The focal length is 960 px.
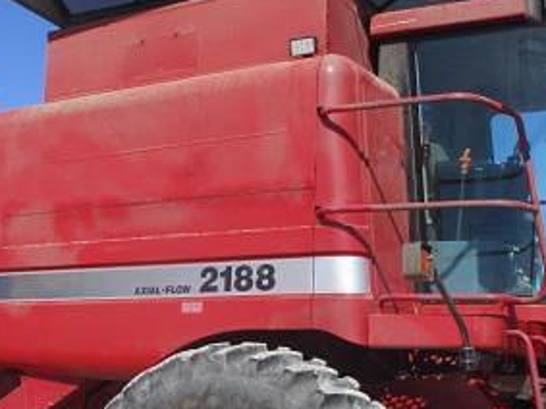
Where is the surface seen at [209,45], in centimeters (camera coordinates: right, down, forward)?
(-37, -92, 568)

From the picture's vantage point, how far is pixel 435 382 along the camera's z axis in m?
4.62

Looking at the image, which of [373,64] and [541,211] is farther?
[373,64]

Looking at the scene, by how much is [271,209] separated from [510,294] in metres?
1.23

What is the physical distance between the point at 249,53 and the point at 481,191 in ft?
4.91

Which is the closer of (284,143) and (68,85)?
(284,143)

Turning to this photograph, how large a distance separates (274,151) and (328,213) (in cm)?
47

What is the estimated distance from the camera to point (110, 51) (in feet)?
19.8

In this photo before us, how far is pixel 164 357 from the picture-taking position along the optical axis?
15.8 ft

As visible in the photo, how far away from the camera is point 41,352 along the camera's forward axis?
5.16 meters

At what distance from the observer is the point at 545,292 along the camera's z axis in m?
4.43

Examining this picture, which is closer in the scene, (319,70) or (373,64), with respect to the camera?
(319,70)

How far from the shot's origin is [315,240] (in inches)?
178

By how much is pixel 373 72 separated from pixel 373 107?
1.09 m

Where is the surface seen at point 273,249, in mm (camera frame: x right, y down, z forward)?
(-1, 218, 4606)

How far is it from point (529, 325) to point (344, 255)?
94 centimetres

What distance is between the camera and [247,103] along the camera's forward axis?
4917 millimetres

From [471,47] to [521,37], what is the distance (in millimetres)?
261

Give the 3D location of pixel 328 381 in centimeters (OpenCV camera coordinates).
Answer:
(24, 74, 401)

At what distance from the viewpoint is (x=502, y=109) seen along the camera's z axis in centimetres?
459

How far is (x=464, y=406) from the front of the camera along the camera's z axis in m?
4.52
